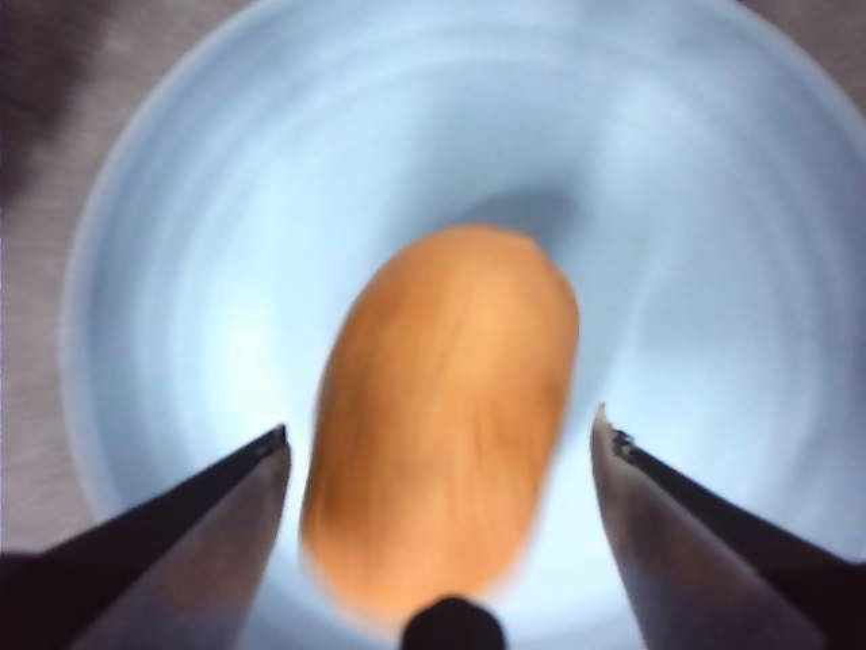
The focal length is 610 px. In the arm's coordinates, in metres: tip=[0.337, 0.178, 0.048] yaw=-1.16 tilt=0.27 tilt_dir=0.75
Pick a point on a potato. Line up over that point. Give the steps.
Potato: at (443, 396)
Spot straight below the gripper: (443, 441)
Offset right in the image ≈ 0.001 m
Offset up in the image ≈ 0.015 m
Image right, in the arm's axes = (cos(yaw), sin(yaw)) = (cos(-1.16), sin(-1.16)) = (0.399, -0.917)
Image up, in the arm's axes = (-sin(yaw), cos(yaw)) = (0.917, 0.399)
Move = offset right × image right + offset up × image up = 0.001 × (0.399, -0.917) + 0.015 × (0.917, 0.399) = (0.014, 0.005) m
New position = tip + move = (0.337, 0.178) + (0.014, 0.005) = (0.351, 0.183) m
Distance to move = √(0.014² + 0.005²) = 0.015 m
Already lined up (within 0.02 m)? 0.015 < 0.02, so yes
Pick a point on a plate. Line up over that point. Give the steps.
Plate: at (659, 138)
Spot straight below the gripper: (443, 441)
Offset right in the image ≈ 0.048 m
Offset up in the image ≈ 0.068 m
Image right, in the arm's axes = (cos(yaw), sin(yaw)) = (cos(-1.16), sin(-1.16)) = (0.399, -0.917)
Image up, in the arm's axes = (-sin(yaw), cos(yaw)) = (0.917, 0.399)
Move = offset right × image right + offset up × image up = 0.048 × (0.399, -0.917) + 0.068 × (0.917, 0.399) = (0.082, -0.017) m
New position = tip + move = (0.337, 0.178) + (0.082, -0.017) = (0.419, 0.161) m
Distance to move = √(0.082² + (-0.017)²) = 0.084 m
Already lined up (within 0.02 m)? 0.084 ≥ 0.02, so no
